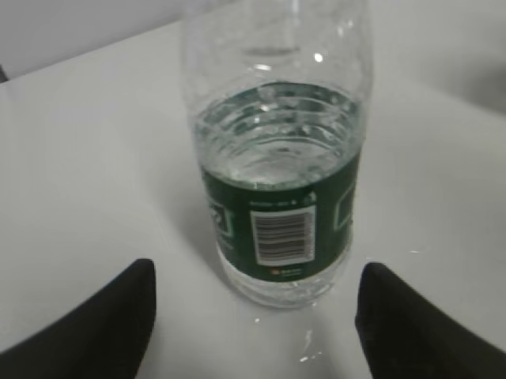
Q1. In the wrist-mounted camera's frame, is an up or a down shift needed to point at the bottle?
A1. Up

Q2. What lateral correction lines the TCP up with the bottle, in centimetres?
A2. 0.5 centimetres right

Q3. how far do the fingers have to go forward to get to the bottle
Answer in centimetres.
A3. 0.8 centimetres

